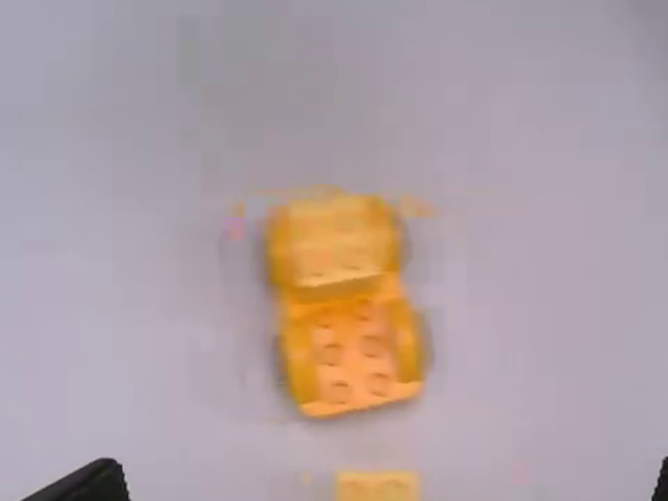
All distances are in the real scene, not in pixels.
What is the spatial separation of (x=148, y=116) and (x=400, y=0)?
15.5cm

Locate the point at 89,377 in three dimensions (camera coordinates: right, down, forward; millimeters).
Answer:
(-105, 55, 241)

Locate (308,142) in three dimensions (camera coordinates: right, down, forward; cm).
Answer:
(-1.2, -5.4, 28.4)

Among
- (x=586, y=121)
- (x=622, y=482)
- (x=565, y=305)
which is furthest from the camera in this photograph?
(x=586, y=121)

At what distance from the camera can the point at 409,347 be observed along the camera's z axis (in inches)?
8.33

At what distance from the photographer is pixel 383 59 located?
0.303m

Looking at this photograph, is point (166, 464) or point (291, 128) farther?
point (291, 128)

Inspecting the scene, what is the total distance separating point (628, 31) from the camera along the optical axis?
30.7cm

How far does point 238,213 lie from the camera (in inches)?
10.60

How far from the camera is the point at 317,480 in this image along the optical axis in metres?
0.221

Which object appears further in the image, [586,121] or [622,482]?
[586,121]

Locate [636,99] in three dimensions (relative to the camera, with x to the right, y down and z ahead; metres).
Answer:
(0.167, -0.084, 0.290)

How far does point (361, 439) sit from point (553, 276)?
11.8 cm

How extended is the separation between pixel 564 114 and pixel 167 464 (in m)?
0.259

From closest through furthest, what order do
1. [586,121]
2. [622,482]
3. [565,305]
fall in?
[622,482] < [565,305] < [586,121]

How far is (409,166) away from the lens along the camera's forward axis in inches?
10.90

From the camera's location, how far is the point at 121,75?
0.993ft

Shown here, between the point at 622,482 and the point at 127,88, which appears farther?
the point at 127,88

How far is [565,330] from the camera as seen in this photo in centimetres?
24.1

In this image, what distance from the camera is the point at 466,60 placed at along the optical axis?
30.2 cm

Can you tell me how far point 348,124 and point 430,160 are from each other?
0.153 ft

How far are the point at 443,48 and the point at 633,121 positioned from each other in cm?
11.2

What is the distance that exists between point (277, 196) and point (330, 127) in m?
0.048
